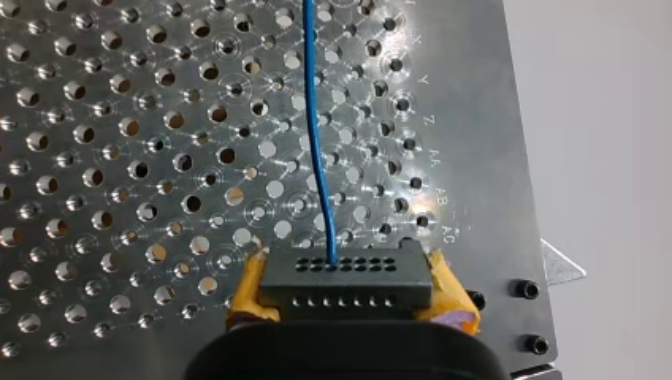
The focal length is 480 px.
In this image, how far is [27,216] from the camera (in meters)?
0.216

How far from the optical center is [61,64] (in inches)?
8.50

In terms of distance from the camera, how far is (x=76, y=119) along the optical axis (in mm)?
218

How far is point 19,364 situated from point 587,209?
0.995ft

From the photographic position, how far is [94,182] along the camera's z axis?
8.84 inches

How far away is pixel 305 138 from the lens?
23.5 centimetres

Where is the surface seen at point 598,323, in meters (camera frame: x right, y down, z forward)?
(0.152, 0.070, 0.279)

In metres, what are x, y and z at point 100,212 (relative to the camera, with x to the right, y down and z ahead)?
(-0.109, 0.004, 0.221)

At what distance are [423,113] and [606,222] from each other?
0.432 feet

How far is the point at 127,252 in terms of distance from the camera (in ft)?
0.730

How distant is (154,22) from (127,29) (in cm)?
1.2

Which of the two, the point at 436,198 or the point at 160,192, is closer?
the point at 160,192

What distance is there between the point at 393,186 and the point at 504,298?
0.275 ft

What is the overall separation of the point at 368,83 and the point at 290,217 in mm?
77

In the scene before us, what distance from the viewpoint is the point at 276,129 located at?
0.231m

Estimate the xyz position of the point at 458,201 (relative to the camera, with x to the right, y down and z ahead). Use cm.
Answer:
(6.2, -0.1, 24.6)

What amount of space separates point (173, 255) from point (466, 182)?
150 millimetres

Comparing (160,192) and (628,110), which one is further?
(628,110)

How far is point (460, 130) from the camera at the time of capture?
24.5cm

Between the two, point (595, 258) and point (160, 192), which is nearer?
point (160, 192)

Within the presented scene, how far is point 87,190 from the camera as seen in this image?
21.9cm
